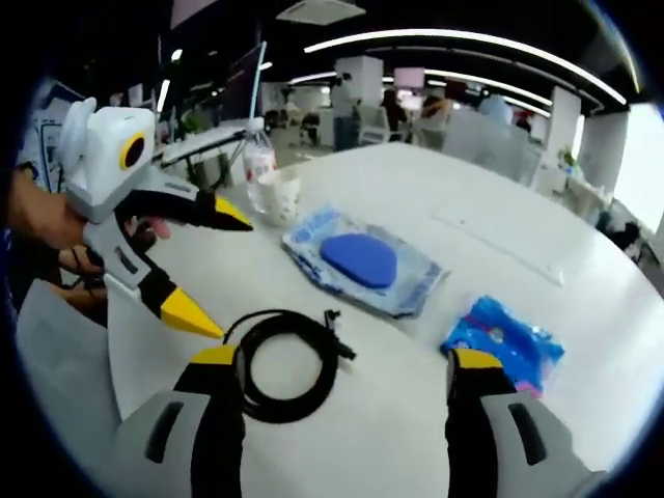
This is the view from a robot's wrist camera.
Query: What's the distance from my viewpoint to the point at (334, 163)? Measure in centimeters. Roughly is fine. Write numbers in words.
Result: Sixty-three centimetres.
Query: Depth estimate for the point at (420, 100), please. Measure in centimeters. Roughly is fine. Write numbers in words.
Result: Two hundred sixty-three centimetres.
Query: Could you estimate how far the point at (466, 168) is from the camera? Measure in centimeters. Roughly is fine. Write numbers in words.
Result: Sixty-eight centimetres.
